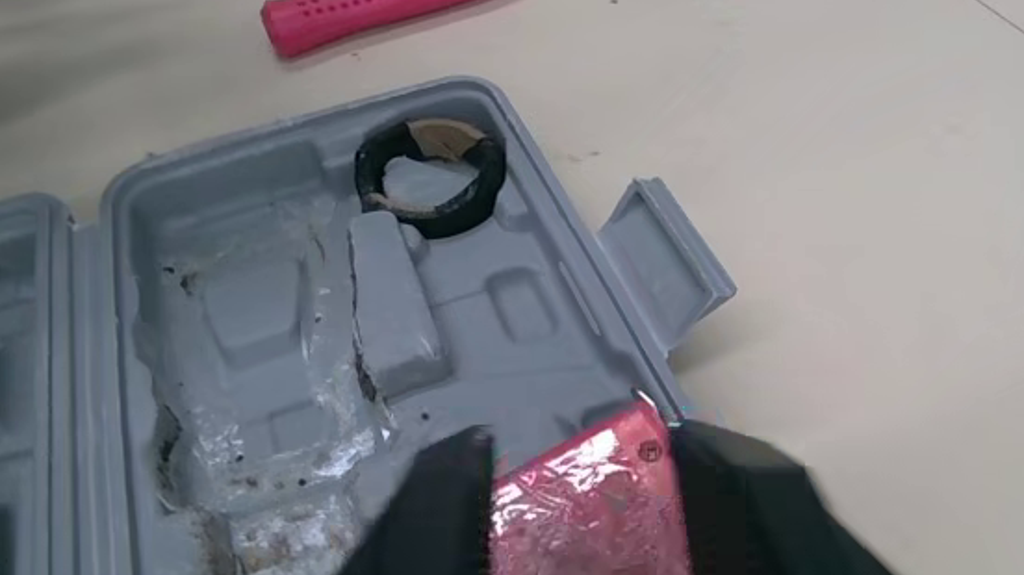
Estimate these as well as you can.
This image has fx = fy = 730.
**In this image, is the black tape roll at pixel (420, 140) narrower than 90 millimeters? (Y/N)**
Y

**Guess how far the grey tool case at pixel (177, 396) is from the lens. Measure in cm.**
18.9

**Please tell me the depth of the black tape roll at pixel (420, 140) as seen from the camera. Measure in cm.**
22.5

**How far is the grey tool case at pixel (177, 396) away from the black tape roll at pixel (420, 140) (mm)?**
105

